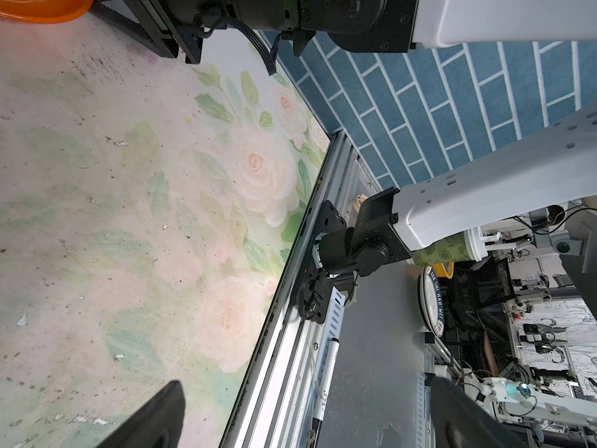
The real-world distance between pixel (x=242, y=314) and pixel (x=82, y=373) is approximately 143 mm.
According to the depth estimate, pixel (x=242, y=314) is 290 mm from the camera.
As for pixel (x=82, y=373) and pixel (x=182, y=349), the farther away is pixel (x=182, y=349).
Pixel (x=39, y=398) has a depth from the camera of 163 mm.
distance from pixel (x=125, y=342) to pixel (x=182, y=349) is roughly 48 mm
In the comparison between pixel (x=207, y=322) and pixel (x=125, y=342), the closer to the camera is pixel (x=125, y=342).
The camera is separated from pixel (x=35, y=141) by 201 mm.
